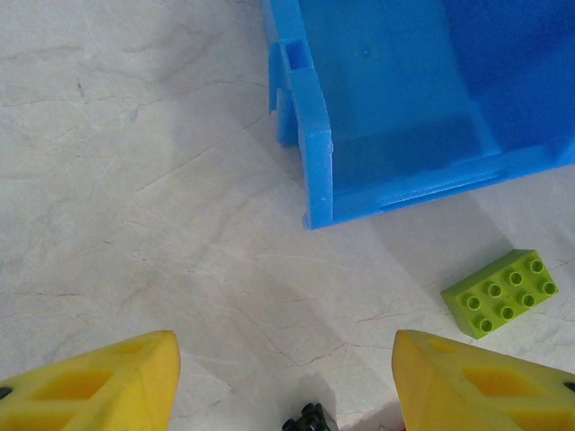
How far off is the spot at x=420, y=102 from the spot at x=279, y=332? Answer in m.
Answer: Approximately 0.188 metres
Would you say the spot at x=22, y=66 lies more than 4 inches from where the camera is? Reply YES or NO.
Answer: YES
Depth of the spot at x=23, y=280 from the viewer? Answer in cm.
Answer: Approximately 23.2 centimetres
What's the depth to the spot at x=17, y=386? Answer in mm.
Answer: Approximately 63 millimetres
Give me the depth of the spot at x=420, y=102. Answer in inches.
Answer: Approximately 9.8 inches
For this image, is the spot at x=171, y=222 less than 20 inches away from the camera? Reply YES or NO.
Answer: YES
